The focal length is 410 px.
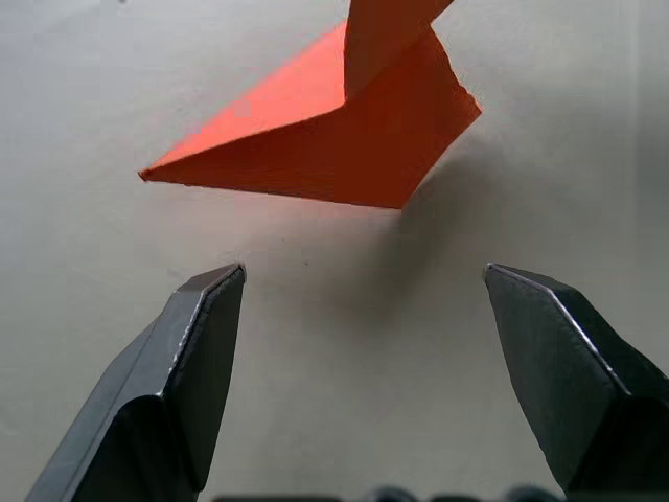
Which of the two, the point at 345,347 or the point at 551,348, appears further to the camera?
the point at 345,347

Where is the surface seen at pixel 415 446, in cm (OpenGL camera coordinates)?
(2.3, -5.7, -11.9)

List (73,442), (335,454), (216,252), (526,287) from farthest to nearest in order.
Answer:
(216,252) > (335,454) > (526,287) > (73,442)

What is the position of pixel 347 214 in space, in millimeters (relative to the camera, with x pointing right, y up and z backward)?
(5, 14, -164)

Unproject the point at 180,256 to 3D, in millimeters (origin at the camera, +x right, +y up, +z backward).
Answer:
(-53, -2, -141)

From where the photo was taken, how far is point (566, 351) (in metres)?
0.069

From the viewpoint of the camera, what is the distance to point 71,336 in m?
0.120

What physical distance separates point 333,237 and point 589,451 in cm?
10.7

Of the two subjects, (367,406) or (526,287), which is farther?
(367,406)

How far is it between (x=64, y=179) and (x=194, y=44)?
92 mm

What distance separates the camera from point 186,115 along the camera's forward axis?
17.1cm

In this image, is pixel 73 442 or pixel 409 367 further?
pixel 409 367

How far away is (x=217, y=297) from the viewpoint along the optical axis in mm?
77

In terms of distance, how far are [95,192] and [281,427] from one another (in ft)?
0.352

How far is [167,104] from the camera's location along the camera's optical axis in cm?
17.3

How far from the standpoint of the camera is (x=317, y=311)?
138 millimetres

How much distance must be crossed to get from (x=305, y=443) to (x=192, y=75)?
160 millimetres

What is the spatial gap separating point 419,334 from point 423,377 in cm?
1.5

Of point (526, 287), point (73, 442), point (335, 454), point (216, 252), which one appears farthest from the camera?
point (216, 252)

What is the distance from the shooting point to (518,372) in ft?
0.280

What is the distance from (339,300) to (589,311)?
0.276 ft

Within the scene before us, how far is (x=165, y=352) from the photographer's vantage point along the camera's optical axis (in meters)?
0.063

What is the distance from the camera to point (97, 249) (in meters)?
0.138
